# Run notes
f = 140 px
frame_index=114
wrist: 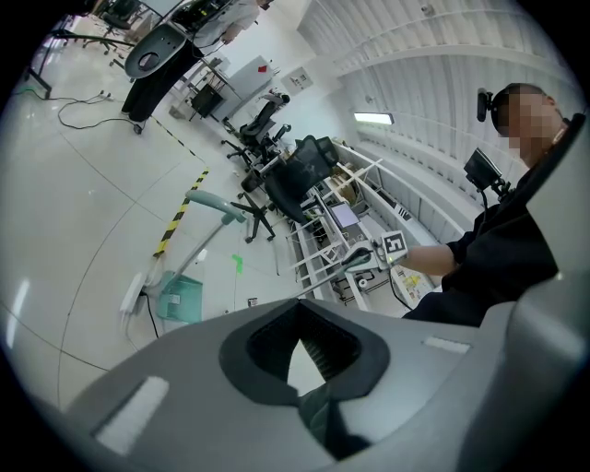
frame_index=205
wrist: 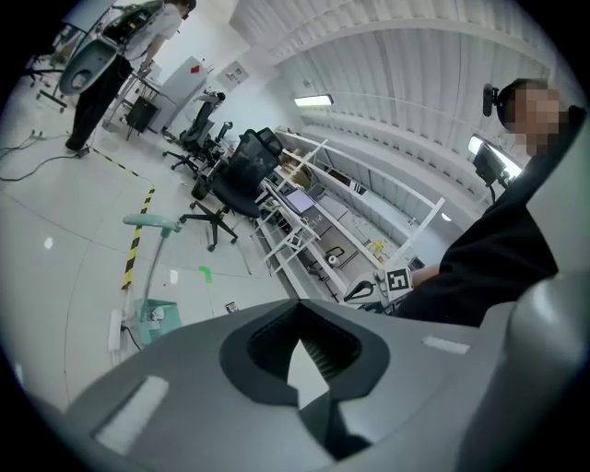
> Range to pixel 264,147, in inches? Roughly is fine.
55 inches
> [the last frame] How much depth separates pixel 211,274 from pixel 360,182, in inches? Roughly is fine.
47 inches
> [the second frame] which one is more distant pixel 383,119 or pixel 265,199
Pixel 383,119
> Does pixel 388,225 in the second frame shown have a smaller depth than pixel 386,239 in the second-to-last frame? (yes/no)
No
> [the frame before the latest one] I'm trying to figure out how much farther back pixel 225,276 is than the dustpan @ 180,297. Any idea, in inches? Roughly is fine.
13 inches
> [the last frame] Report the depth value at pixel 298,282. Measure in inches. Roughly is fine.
65 inches
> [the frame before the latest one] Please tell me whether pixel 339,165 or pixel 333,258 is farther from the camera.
Pixel 339,165
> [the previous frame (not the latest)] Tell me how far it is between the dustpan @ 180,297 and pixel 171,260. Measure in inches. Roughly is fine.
8 inches
